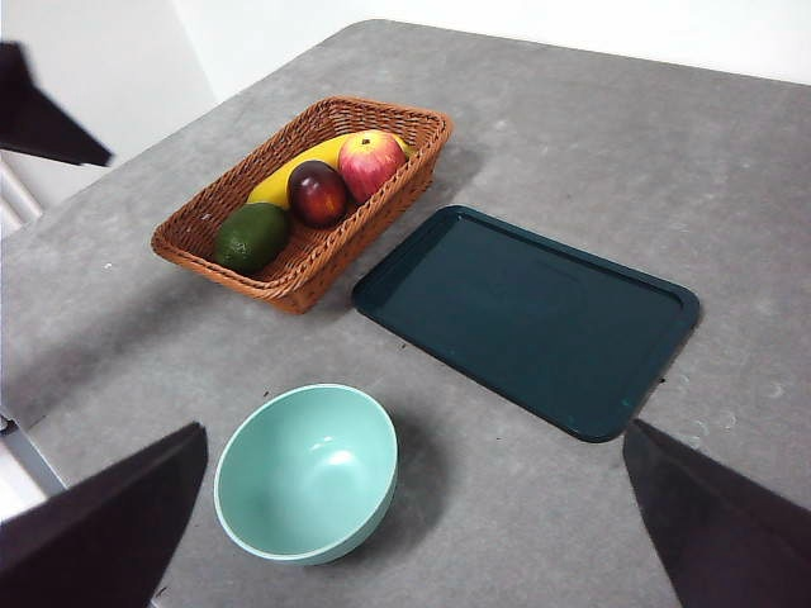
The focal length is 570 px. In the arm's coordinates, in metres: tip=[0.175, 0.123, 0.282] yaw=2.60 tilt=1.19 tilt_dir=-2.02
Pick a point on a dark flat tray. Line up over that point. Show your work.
Dark flat tray: pixel (526, 318)
Where the gripper would land: below the image
Gap right in the image ≈ 0.041 m
Gap up in the image ≈ 0.269 m
Image right, in the arm's axes = (cos(yaw), sin(yaw)) = (cos(2.60), sin(2.60)) = (-0.857, 0.516)
Image up, in the arm's axes = (-sin(yaw), cos(yaw)) = (-0.516, -0.857)
Move = gap right * image right + gap up * image up = 0.041 * (-0.857, 0.516) + 0.269 * (-0.516, -0.857) = (-0.174, -0.209) m
Goal = tip + move = (0.175, 0.123) + (-0.174, -0.209) = (0.001, -0.086) m
Distance to move = sqrt((-0.174)^2 + (-0.209)^2) = 0.272 m
Already lined up (within 0.02 m)? 0.272 >= 0.02, so no
